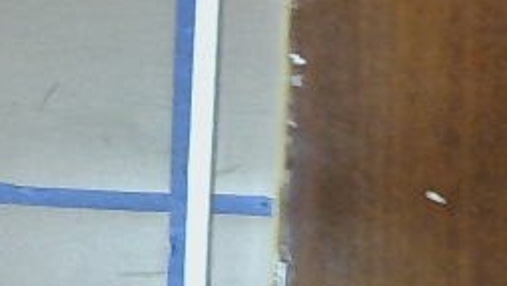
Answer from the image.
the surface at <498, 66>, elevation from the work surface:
0.0 cm
